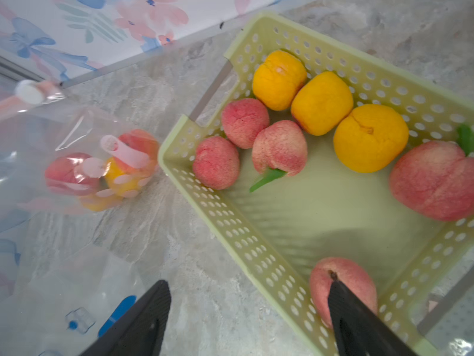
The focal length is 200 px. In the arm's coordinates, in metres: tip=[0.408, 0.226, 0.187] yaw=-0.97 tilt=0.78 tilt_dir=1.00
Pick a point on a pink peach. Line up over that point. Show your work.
Pink peach: pixel (348, 271)
Going straight down, the gripper lands at: (300, 254)
Error right in the picture ≈ 0.050 m
Error up in the picture ≈ -0.008 m
Picture right, in the arm's axes = (cos(yaw), sin(yaw)) = (cos(-0.97), sin(-0.97)) = (0.565, -0.825)
Picture up, in the arm's axes = (-sin(yaw), cos(yaw)) = (0.825, 0.565)
Move = error right * picture right + error up * picture up = 0.050 * (0.565, -0.825) + (-0.008) * (0.825, 0.565) = (0.022, -0.046) m
Goal = tip + move = (0.408, 0.226) + (0.022, -0.046) = (0.430, 0.180) m
Length of the move = sqrt(0.022^2 + (-0.046)^2) = 0.051 m
Lined up before the move (within 0.02 m)? 0.051 >= 0.02, so no
